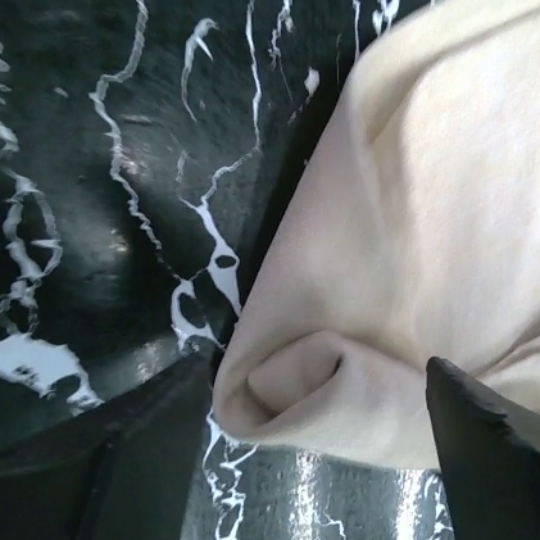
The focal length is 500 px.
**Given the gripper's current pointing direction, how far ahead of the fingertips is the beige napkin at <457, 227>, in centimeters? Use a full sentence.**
Along the gripper's pointing direction, the beige napkin at <457, 227> lies ahead of the fingertips by 8.1 cm.

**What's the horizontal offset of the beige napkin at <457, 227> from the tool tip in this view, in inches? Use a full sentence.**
The sideways correction needed to align the end effector with the beige napkin at <457, 227> is 2.3 in right.

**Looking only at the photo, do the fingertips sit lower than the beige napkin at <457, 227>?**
Yes.

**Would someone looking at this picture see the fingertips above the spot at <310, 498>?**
Yes.

